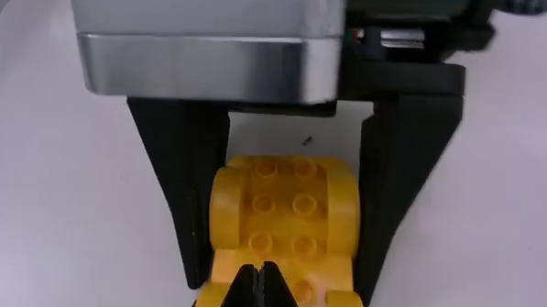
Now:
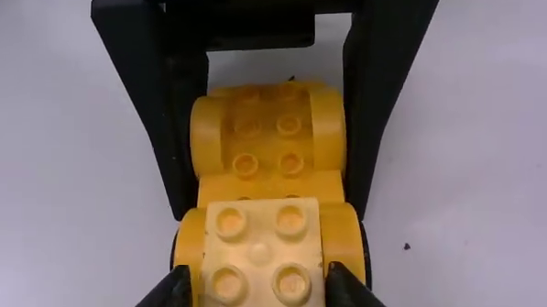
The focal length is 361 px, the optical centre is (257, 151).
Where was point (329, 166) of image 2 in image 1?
[341, 252]
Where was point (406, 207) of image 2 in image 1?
[410, 289]
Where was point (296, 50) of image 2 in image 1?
[314, 116]
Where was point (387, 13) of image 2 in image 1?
[408, 134]
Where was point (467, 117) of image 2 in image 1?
[473, 201]
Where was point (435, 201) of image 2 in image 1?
[438, 285]
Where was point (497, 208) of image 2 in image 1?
[497, 298]
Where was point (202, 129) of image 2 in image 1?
[227, 209]
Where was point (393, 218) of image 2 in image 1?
[398, 299]
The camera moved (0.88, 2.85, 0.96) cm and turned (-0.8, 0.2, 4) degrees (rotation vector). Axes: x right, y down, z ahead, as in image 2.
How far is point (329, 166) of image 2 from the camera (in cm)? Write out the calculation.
Same point in image 1: (341, 252)
Lens distortion: small
Without the rotation = (341, 252) rotated by (0.8, -0.2, -4) degrees = (346, 240)
Parallax in y = 240 − 166 = 74 px
Pixels from centre = 240 − 151 = 89 px
Depth = (focal length × move down − pixels from centre × move ahead) ÷ parallax = (361 × 2.85 − 89 × 0.96) ÷ 74 = (1028.85 − 85.44) ÷ 74 = 943.41 ÷ 74 = 12.7 cm
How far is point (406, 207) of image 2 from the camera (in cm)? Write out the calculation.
Same point in image 1: (410, 289)
Lens distortion: small
Without the rotation = (410, 289) rotated by (0.8, -0.2, -4) degrees = (417, 272)
Parallax in y = 272 − 207 = 65 px
Pixels from centre = 272 − 151 = 121 px
Depth = (focal length × move down − pixels from centre × move ahead) ÷ parallax = (361 × 2.85 − 121 × 0.96) ÷ 65 = (1028.85 − 116.16) ÷ 65 = 912.69 ÷ 65 = 14.0 cm
